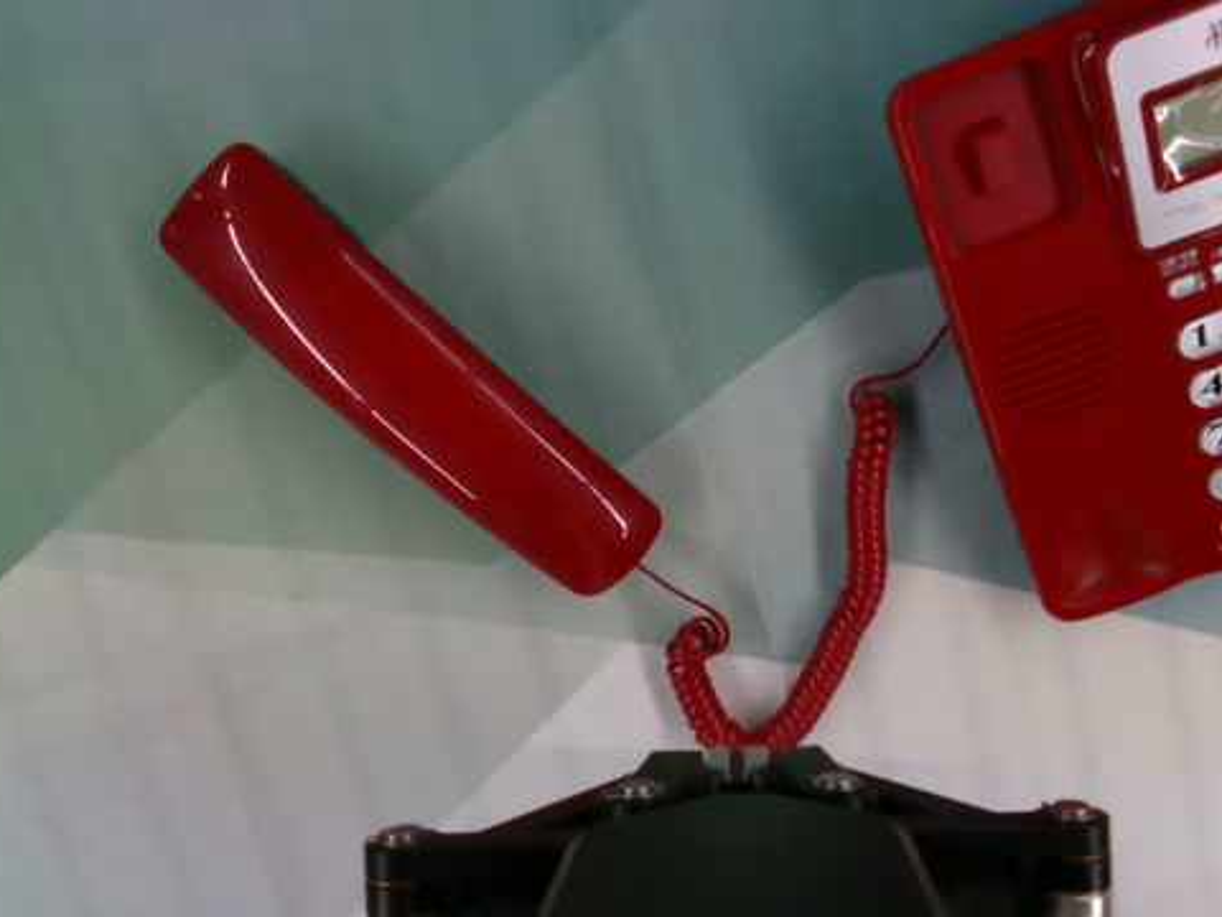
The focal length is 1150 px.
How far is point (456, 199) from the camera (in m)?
0.412
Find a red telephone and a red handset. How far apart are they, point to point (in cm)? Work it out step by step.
Red telephone: at (1162, 156), depth ≈ 36.3 cm
Red handset: at (281, 266), depth ≈ 38.5 cm
Difference across the image ≈ 28.8 cm
Depth difference = 38.5 − 36.3 = 2.2 cm
Total distance = √(difference across the image² + depth difference²) = √(28.8² + 2.2²) = 28.9 cm
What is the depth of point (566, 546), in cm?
41.4
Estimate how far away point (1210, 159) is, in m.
0.364
